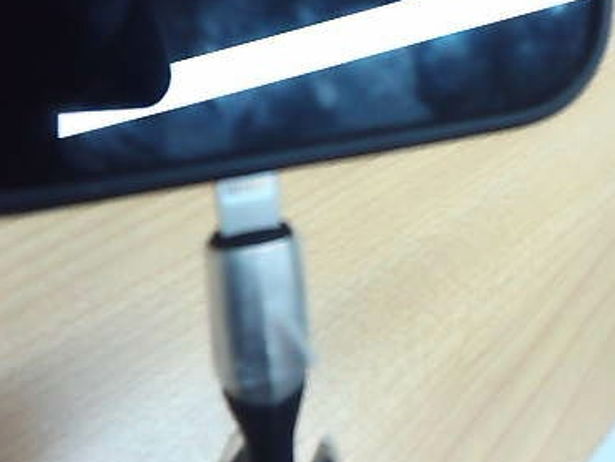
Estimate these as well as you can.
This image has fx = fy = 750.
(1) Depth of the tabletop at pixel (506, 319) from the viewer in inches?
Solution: 8.7 inches
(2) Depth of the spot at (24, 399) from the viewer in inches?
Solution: 5.6 inches
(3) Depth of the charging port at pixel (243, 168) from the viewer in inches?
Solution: 2.7 inches
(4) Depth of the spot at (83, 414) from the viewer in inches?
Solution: 5.8 inches
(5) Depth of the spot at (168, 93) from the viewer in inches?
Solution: 2.6 inches
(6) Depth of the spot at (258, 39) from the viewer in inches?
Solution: 2.7 inches
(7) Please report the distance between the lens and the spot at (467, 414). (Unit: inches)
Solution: 8.1 inches
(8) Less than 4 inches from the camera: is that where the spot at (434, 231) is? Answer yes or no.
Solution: No
